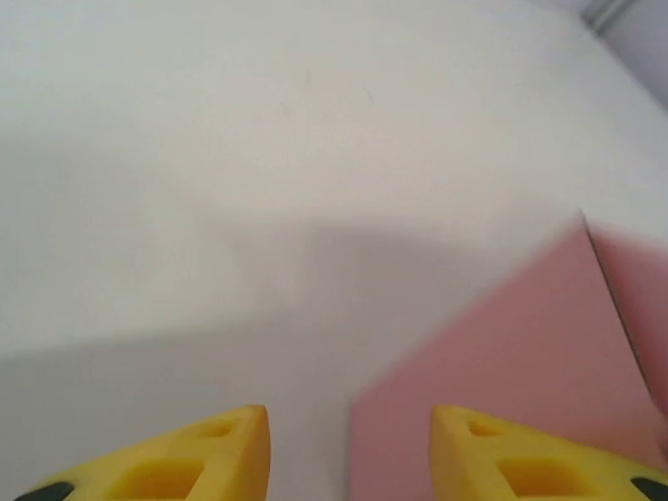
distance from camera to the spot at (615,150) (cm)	42.5
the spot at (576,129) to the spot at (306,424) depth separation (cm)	25.9
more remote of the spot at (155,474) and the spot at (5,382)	spot at (5,382)
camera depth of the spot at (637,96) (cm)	57.4
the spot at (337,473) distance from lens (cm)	14.9
